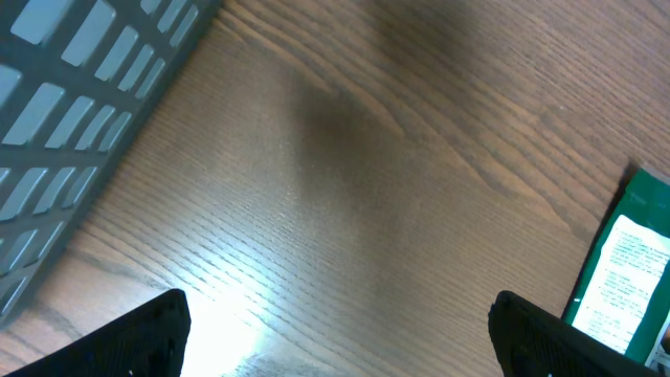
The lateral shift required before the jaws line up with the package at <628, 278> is twenty-three centimetres right.
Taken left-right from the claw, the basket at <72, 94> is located eleven centimetres left.
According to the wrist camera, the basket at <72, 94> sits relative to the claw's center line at five centimetres up.
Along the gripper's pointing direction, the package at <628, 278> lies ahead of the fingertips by fourteen centimetres.
